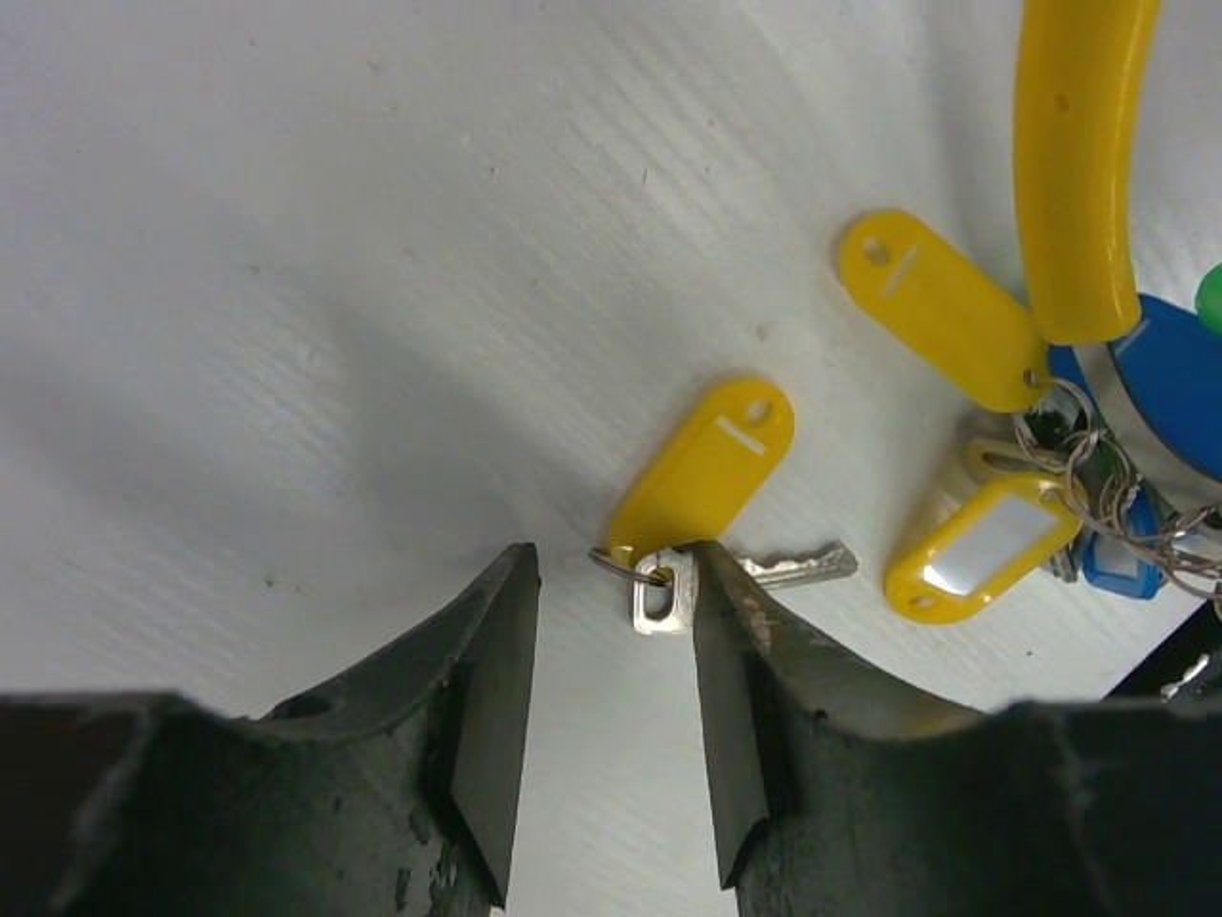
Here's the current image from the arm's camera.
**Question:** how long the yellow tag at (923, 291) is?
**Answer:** 4.7 centimetres

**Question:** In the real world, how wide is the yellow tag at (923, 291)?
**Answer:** 1.9 centimetres

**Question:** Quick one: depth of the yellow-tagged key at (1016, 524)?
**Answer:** 15.1 centimetres

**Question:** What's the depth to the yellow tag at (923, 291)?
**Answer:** 13.8 centimetres

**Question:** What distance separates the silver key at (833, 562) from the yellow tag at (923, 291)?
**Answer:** 6.1 centimetres

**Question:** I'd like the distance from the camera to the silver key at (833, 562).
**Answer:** 16.5 centimetres

